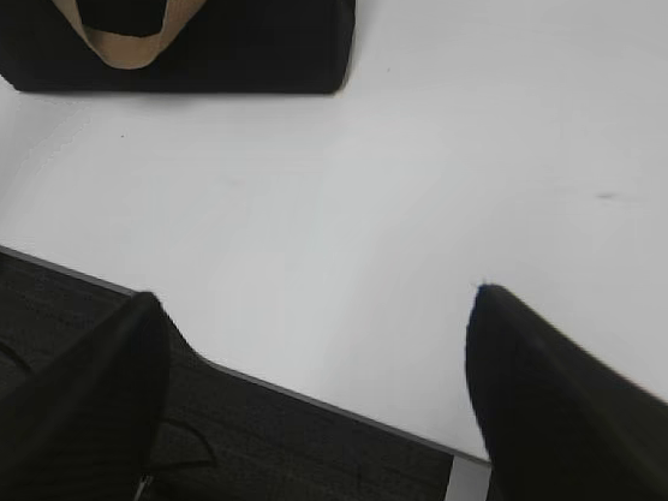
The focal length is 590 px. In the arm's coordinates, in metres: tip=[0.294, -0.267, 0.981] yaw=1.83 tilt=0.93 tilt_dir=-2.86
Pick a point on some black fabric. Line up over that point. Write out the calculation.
Black fabric: at (270, 31)
Where the gripper would land: (330, 461)
Error right in the image ≈ -0.033 m
Error up in the image ≈ 0.258 m
Image right, in the arm's axes = (cos(yaw), sin(yaw)) = (cos(1.83), sin(1.83)) = (-0.256, 0.967)
Image up, in the arm's axes = (-sin(yaw), cos(yaw)) = (-0.967, -0.256)
Move = error right * image right + error up * image up = -0.033 * (-0.256, 0.967) + 0.258 * (-0.967, -0.256) = (-0.241, -0.098) m
Goal = tip + move = (0.294, -0.267) + (-0.241, -0.098) = (0.053, -0.365) m
Distance to move = sqrt((-0.241)^2 + (-0.098)^2) = 0.260 m
Lined up before moving (within 0.02 m)? 0.260 >= 0.02, so no
